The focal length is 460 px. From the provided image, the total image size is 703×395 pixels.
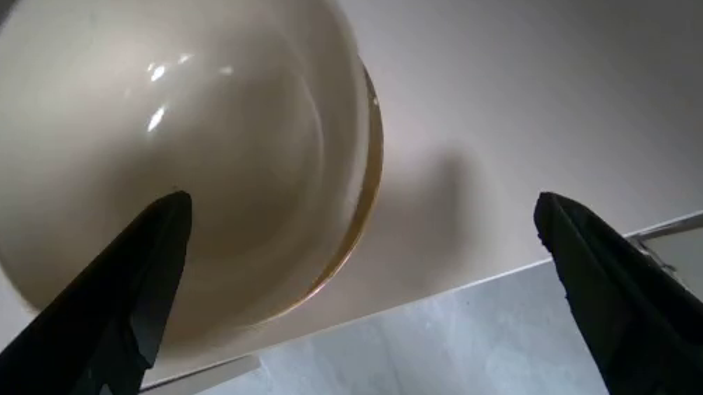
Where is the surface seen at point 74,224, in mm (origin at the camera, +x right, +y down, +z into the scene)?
(-107, 11, 172)

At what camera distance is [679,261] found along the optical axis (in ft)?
0.88

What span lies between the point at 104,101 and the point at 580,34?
187 millimetres

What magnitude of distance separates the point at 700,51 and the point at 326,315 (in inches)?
6.85

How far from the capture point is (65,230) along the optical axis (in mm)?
170

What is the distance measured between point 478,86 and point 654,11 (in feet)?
0.22

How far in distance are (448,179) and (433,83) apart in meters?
0.04

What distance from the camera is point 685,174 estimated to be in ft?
0.55

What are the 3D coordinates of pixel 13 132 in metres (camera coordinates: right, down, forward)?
(-0.123, -0.024, 0.162)

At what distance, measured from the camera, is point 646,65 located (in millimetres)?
178

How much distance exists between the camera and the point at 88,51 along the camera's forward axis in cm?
16.8

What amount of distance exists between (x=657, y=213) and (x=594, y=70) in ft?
0.19

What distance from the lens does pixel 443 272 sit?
188 mm

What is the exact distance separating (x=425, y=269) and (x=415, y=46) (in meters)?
0.10

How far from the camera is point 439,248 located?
0.19 meters

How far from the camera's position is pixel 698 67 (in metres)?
0.17

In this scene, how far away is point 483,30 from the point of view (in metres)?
0.20

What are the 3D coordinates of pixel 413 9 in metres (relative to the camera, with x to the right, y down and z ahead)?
(0.027, -0.084, 0.210)
